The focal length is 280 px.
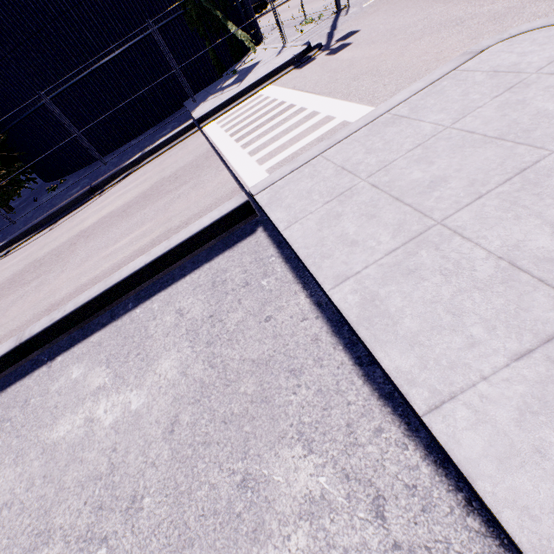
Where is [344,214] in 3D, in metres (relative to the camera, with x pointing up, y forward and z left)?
(0.74, 3.28, -0.80)

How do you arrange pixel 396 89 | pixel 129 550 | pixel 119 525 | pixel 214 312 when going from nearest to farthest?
pixel 129 550, pixel 119 525, pixel 214 312, pixel 396 89

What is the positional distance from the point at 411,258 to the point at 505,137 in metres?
1.89

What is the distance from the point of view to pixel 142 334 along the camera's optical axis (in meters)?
4.19

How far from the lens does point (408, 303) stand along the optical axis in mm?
2242

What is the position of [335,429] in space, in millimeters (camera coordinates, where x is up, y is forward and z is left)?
(-1212, 2197, -463)

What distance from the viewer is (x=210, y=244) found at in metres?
4.74

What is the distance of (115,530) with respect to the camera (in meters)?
2.25

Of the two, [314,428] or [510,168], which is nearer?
[314,428]

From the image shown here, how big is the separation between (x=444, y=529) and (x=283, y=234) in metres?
2.91

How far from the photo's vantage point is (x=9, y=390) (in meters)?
4.73

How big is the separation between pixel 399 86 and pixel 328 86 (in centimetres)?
238

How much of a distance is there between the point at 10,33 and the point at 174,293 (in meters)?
14.8

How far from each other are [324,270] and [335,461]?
1639 mm

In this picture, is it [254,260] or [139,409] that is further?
[254,260]

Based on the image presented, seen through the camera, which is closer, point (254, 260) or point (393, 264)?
point (393, 264)

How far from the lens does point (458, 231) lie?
2475mm

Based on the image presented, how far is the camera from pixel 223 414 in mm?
2719

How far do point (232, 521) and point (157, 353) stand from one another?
7.68ft

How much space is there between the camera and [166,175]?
8.20 metres

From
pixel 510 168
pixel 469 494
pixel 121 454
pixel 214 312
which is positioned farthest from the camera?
pixel 214 312

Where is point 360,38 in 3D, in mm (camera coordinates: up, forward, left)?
(7668, 8906, -2686)

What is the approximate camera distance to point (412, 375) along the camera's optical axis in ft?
6.23
